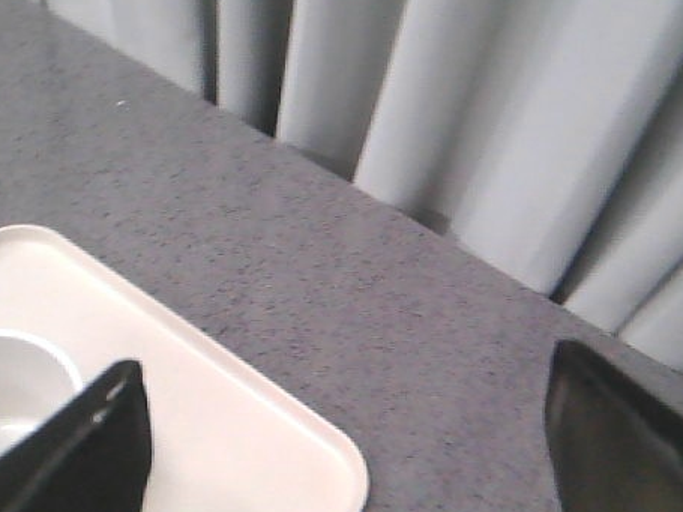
Query: Which is the more faraway one, the spot at [368, 173] or the spot at [123, 424]?
Result: the spot at [368, 173]
Query: Which is farther away in this picture, the spot at [614, 302] or the spot at [368, 460]?
Result: the spot at [614, 302]
Query: What's the camera depth reading for the spot at [373, 407]?
Result: 49.2 cm
Query: How far off is the spot at [308, 20] from whoever took this picture?
Result: 56.0 cm
Query: What is the Euclidean distance between the spot at [308, 20] and the spot at [123, 424]?
Result: 50.4 cm
Query: camera to the spot at [14, 272] distance pls
Result: 50.3 cm
